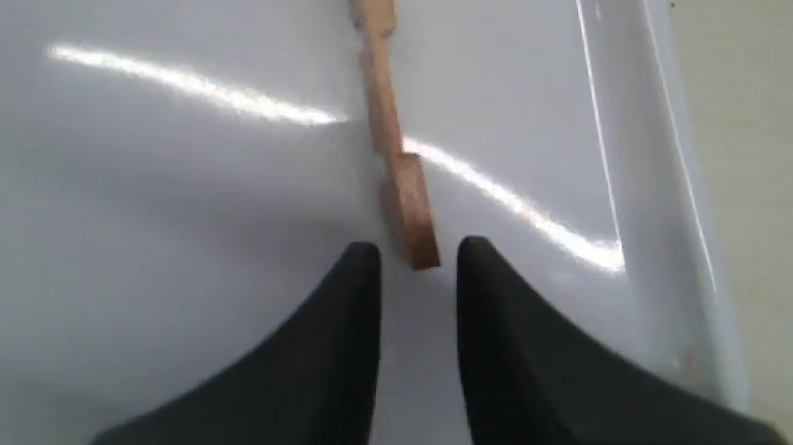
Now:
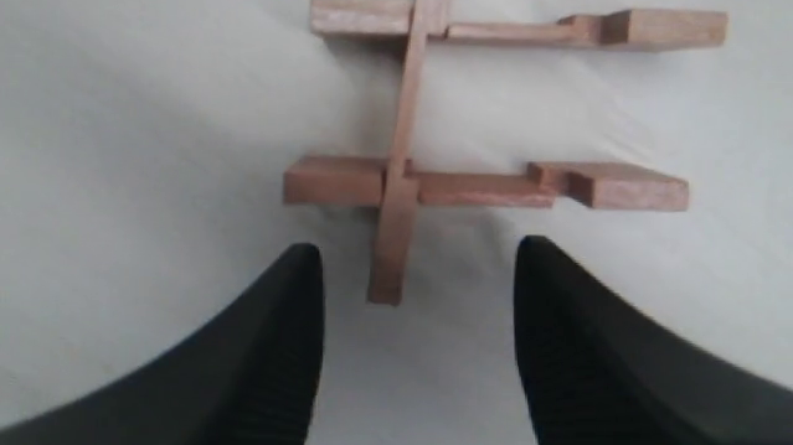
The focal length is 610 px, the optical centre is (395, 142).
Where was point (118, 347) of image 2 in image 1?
out of view
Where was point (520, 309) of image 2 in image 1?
on the gripper
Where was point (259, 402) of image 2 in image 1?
on the gripper
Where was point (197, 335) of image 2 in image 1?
on the gripper
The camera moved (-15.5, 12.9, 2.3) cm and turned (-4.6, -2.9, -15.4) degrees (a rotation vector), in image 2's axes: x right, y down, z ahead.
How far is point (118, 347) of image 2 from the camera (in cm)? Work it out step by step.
Same point in image 1: out of view, so can't triangulate
Depth by eye ≈ 14.1 cm
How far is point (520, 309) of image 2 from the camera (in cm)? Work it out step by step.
Same point in image 1: it moves with the camera, so can't triangulate
Depth by eye ≈ 11.3 cm
